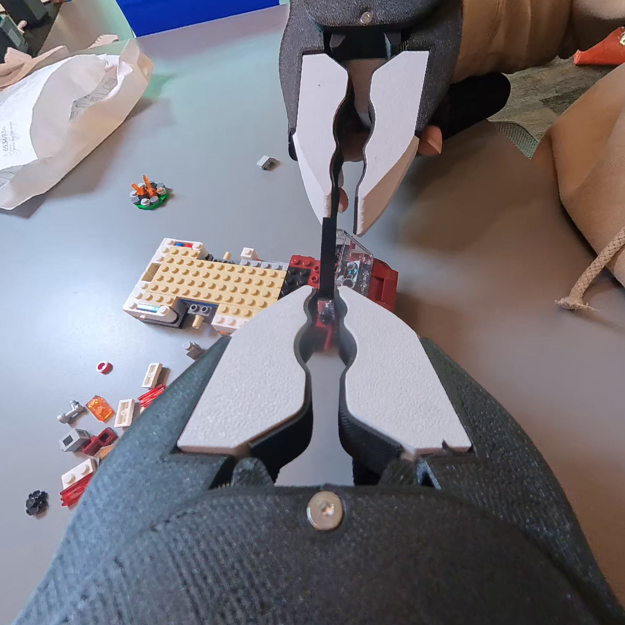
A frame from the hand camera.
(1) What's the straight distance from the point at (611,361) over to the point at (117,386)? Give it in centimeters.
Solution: 31.4 cm
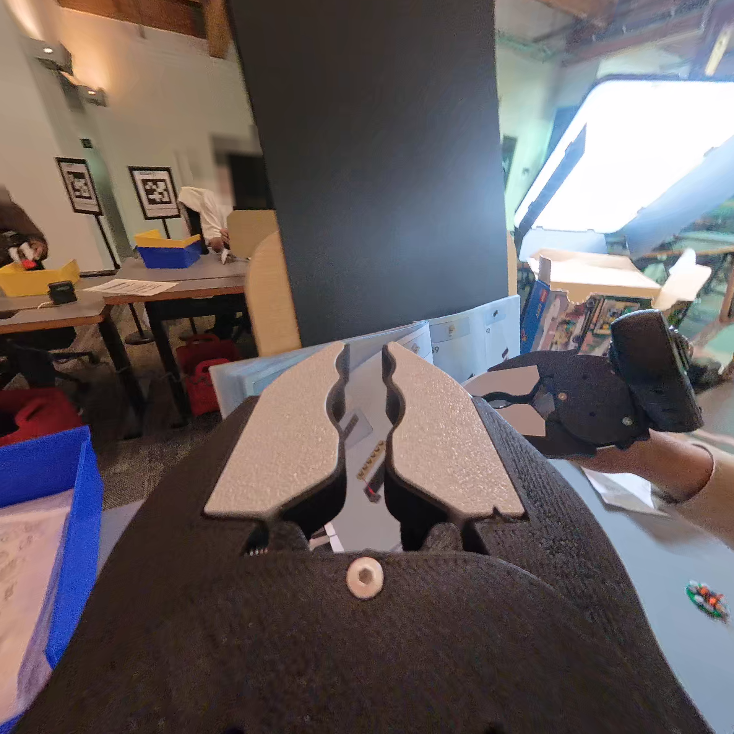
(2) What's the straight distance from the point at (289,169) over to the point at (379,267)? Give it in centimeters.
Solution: 10.0 cm
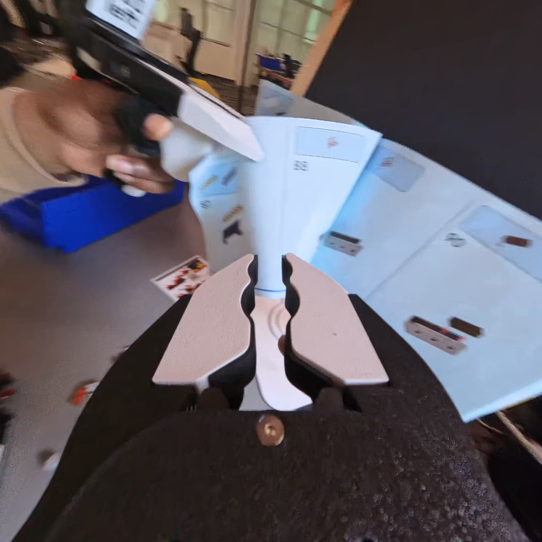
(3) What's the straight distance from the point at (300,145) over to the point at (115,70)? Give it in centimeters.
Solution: 11.8 cm
